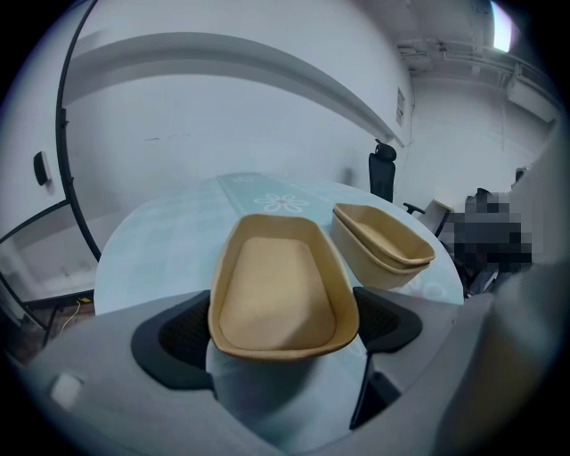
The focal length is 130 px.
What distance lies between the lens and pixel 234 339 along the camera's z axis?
10.0 centimetres

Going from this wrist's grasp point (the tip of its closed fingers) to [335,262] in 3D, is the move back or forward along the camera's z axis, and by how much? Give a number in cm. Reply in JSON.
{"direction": "forward", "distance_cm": 2.3}

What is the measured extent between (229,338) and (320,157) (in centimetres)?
128.1

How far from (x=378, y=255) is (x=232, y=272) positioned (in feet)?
0.534

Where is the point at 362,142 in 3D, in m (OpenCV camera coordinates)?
(0.957, -1.005, 1.342)

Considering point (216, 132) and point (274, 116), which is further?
point (274, 116)

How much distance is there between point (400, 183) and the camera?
2.074 metres

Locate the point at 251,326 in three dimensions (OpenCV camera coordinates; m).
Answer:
(-0.031, 0.099, 0.111)

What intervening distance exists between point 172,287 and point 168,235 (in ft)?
0.431

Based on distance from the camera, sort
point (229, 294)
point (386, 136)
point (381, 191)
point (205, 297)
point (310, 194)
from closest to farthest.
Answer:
point (205, 297) → point (229, 294) → point (310, 194) → point (381, 191) → point (386, 136)

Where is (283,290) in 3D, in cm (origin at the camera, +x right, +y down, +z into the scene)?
(0.0, 7.1, 13.7)

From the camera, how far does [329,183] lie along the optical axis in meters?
0.731

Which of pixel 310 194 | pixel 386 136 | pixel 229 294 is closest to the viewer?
pixel 229 294

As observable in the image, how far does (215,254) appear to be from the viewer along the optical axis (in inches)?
7.27

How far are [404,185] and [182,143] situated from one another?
3.226m

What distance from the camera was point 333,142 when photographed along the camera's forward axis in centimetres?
110.5

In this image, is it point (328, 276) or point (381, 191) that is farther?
point (381, 191)

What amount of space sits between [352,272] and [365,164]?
1.938 meters

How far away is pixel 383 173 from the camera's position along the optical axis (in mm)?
1086

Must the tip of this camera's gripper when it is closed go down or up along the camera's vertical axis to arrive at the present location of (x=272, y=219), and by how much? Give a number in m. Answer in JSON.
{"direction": "up", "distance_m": 0.061}

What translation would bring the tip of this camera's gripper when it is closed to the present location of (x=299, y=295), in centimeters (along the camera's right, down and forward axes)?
(0.9, 2.3, 2.5)

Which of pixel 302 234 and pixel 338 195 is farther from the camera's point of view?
pixel 338 195

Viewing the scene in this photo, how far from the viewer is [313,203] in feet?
1.337

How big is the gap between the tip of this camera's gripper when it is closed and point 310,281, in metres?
0.044

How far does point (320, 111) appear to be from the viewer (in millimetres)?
883

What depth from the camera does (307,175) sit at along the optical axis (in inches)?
43.86

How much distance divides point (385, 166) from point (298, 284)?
4.926ft
